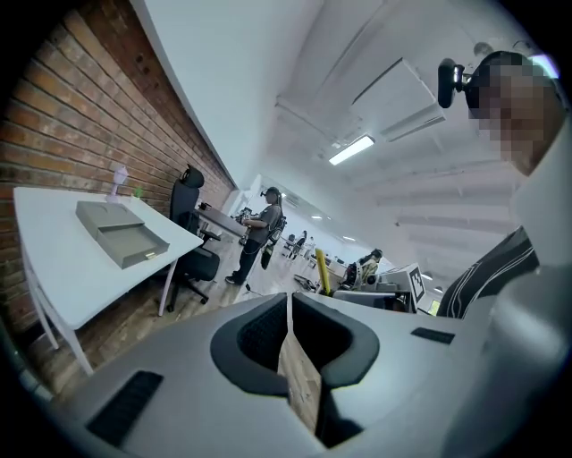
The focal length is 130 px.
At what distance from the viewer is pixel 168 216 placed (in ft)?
3.702

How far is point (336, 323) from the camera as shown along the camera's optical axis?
0.066m

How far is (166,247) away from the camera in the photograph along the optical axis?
16.75 inches

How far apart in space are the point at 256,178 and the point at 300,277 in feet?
10.179

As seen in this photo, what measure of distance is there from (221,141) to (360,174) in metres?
3.427

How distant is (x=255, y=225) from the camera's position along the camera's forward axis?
5.702ft

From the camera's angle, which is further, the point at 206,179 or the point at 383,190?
the point at 383,190

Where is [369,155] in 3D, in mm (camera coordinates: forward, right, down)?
(2414, 1765, -1553)

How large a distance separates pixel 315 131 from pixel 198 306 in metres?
3.148

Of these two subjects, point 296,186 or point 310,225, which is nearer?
point 296,186

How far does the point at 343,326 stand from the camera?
6.2 centimetres

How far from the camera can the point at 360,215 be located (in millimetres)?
3983

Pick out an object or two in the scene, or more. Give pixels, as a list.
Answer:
- box (121, 232)

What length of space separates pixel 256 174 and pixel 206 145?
7.789ft

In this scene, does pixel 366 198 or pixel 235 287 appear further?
pixel 366 198

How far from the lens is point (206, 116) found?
27.84 inches

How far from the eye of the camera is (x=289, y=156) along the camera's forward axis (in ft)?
11.175

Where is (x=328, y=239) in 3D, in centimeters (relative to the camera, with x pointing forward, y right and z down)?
(460.8, 146.1, 40.4)
